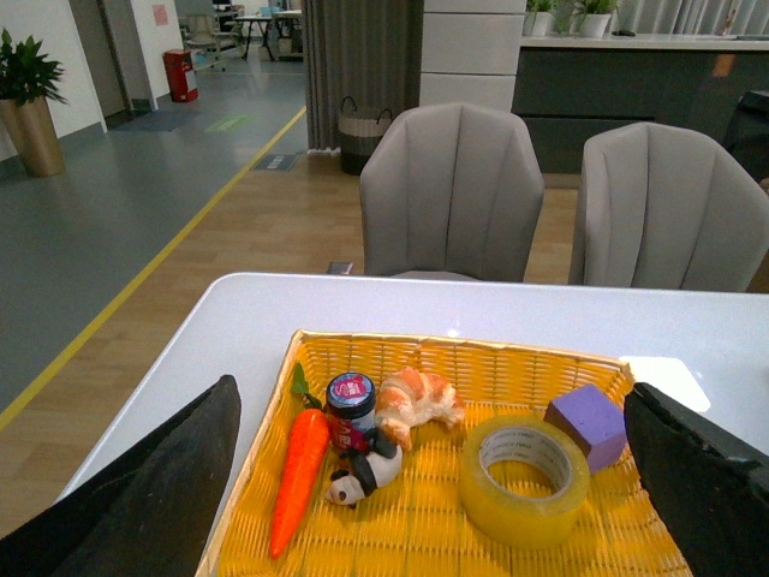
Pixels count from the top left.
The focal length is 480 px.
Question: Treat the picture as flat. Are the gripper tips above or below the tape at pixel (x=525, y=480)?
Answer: above

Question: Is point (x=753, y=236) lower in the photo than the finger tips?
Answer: no

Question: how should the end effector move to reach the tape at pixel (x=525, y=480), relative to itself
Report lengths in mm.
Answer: right by 129 millimetres / down by 319 millimetres / forward by 234 millimetres

